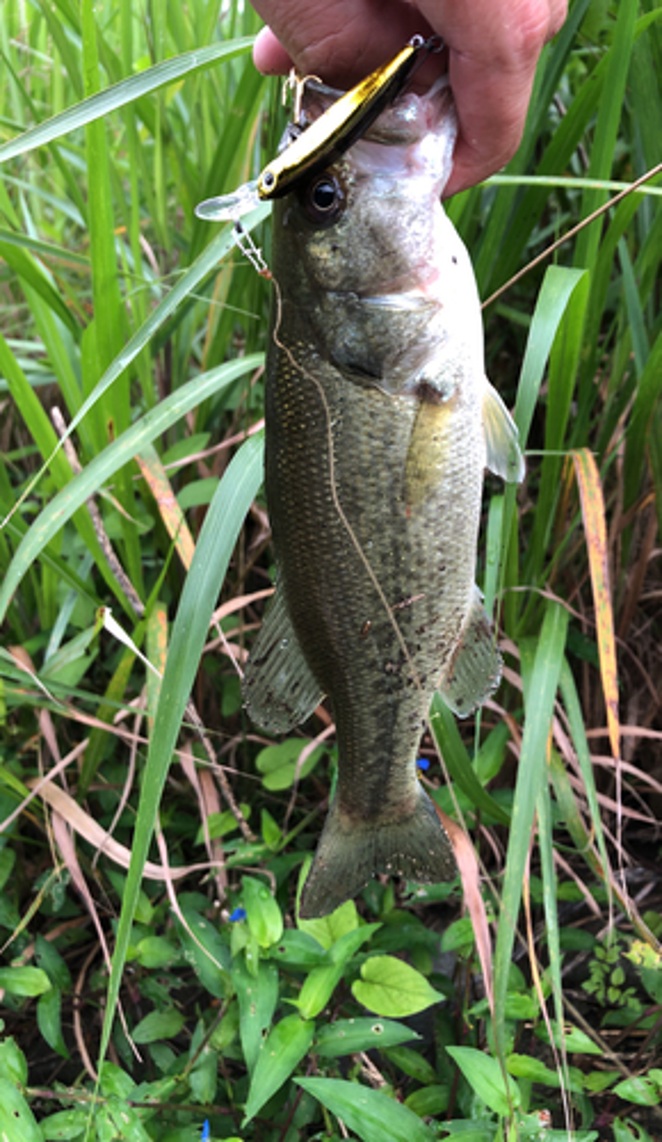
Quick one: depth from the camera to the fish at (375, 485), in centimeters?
33.3 cm
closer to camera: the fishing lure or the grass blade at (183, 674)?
the fishing lure
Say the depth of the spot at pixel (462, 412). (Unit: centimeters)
33.4 cm
